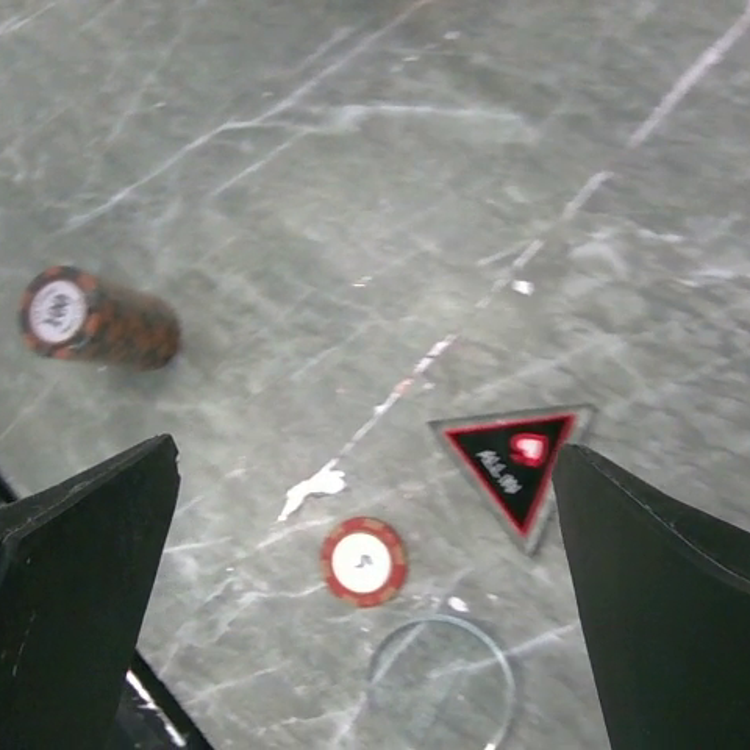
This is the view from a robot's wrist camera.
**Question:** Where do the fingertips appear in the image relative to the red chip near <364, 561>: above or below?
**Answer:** above

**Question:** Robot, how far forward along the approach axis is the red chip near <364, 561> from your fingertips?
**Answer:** 50mm

